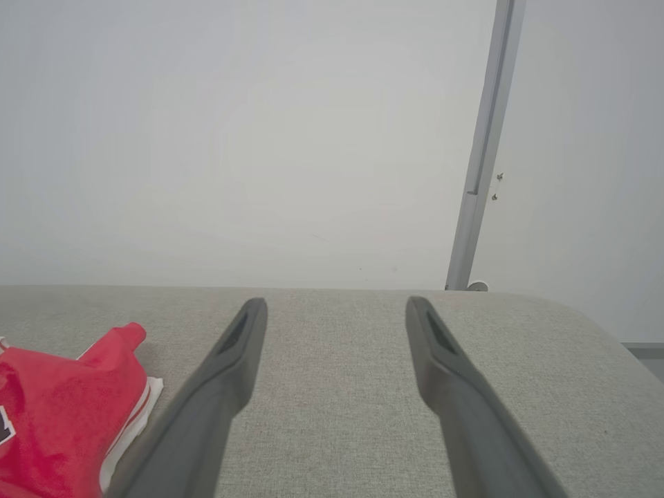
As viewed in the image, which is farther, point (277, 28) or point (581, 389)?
point (277, 28)

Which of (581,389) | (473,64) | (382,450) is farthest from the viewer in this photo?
(473,64)

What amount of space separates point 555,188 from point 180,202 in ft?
2.134

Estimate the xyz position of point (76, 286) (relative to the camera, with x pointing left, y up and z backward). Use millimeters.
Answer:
(364, -54, -473)

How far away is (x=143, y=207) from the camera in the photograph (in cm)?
57.1

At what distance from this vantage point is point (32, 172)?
54.0cm

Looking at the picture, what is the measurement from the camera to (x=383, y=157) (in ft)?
1.811

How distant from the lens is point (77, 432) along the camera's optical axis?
0.197 m

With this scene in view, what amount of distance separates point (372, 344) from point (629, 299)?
67.7 centimetres

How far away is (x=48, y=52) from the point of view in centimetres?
46.9

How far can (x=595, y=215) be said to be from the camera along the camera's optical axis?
2.046 feet

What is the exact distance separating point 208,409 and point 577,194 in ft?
2.368

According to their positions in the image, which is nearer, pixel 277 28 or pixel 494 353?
pixel 494 353

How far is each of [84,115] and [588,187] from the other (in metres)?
0.844

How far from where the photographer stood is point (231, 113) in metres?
0.516

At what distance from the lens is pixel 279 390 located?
0.982 feet

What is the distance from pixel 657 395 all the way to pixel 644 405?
3.4 cm

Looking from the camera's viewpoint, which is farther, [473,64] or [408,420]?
[473,64]

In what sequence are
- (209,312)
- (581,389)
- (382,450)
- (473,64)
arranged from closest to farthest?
(382,450) < (581,389) < (209,312) < (473,64)

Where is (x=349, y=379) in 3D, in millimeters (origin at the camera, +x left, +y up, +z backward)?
(-16, -120, -313)

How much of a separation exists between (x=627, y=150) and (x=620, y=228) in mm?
150

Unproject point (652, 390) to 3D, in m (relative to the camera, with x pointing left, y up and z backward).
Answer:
(-0.320, -0.142, -0.330)

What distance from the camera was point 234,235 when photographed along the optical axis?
60.0cm
